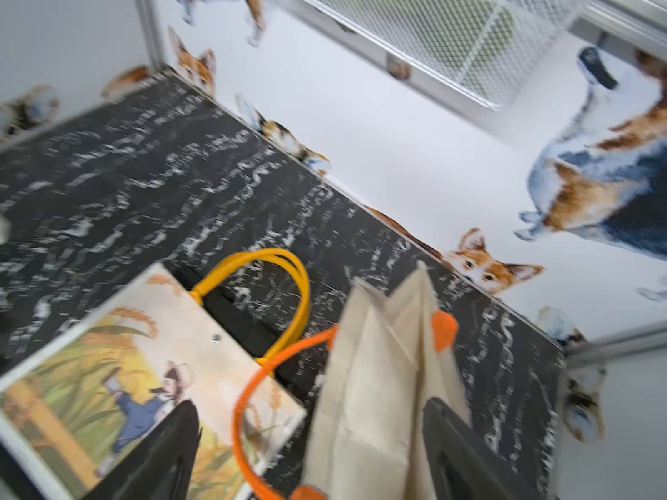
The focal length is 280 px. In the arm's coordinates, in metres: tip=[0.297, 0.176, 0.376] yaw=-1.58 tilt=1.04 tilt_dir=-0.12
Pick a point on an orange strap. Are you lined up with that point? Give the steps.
Orange strap: at (317, 339)
Going straight down, the gripper lands at: (266, 435)
Gap right in the picture: about 0.060 m
Gap up in the picture: about 0.112 m
Picture right, in the arm's axes = (cos(yaw), sin(yaw)) = (cos(-1.58), sin(-1.58)) = (-0.009, -1.000)
Picture up, in the arm's axes = (-sin(yaw), cos(yaw)) = (1.000, -0.009)
Move = gap right * picture right + gap up * picture up = 0.060 * (-0.009, -1.000) + 0.112 * (1.000, -0.009) = (0.111, -0.061) m
Goal = tip + move = (0.297, 0.176) + (0.111, -0.061) = (0.408, 0.115) m
Length of the move = sqrt(0.111^2 + (-0.061)^2) = 0.127 m
Lined up (within 0.02 m)? 0.127 >= 0.02, so no
